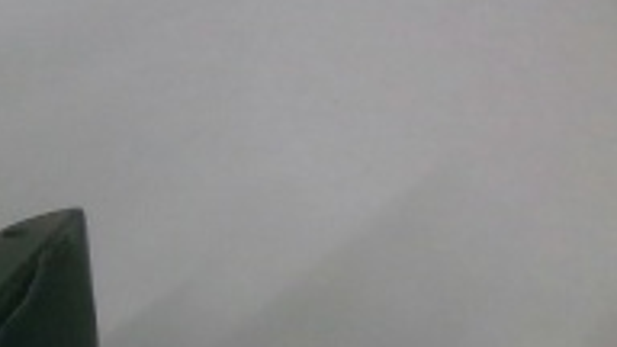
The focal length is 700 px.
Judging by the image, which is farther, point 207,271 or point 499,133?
point 499,133

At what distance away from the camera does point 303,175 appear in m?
0.147

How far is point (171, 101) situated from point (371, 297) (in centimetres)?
5.9

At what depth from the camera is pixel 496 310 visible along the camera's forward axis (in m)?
0.140

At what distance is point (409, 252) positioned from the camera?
0.468 feet

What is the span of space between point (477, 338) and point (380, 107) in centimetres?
5.6

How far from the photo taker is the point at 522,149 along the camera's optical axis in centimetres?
16.4

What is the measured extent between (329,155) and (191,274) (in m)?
0.041

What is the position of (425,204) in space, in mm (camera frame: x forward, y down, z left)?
(150, 7, -25)

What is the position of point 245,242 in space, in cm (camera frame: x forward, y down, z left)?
(13.5, 1.4, 1.2)

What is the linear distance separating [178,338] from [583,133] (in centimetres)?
11.0

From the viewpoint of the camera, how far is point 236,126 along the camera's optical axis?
0.150 meters

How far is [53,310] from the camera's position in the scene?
0.082 meters

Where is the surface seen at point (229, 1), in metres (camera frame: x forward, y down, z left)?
(0.168, -0.041, 0.019)

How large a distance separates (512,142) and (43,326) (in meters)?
0.119

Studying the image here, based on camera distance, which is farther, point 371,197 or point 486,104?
point 486,104

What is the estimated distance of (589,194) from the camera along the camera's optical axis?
0.162 m

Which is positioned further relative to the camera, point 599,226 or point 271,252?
point 599,226

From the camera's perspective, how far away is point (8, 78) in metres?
0.143

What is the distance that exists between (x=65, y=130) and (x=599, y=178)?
12.0 centimetres

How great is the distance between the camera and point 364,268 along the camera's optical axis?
0.138m
